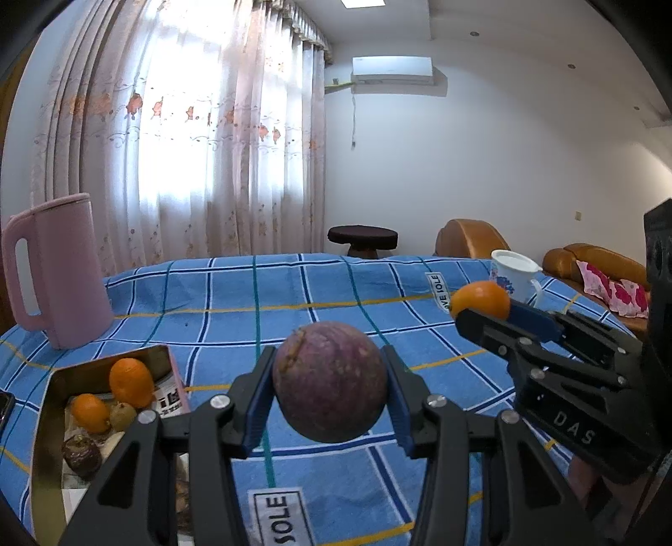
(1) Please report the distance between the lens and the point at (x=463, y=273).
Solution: In camera coordinates, the point at (x=463, y=273) has a depth of 18.0 inches.
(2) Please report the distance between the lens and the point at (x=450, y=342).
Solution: In camera coordinates, the point at (x=450, y=342) has a depth of 12.1 inches.
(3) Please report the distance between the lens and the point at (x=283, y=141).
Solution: In camera coordinates, the point at (x=283, y=141) has a depth of 69.3 inches.
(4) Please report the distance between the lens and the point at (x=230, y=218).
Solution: In camera coordinates, the point at (x=230, y=218) has a depth of 52.2 inches.
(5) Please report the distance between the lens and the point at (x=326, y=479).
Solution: In camera coordinates, the point at (x=326, y=479) has a depth of 5.6 inches.
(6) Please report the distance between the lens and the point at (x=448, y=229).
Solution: In camera coordinates, the point at (x=448, y=229) has a depth of 64.0 inches.
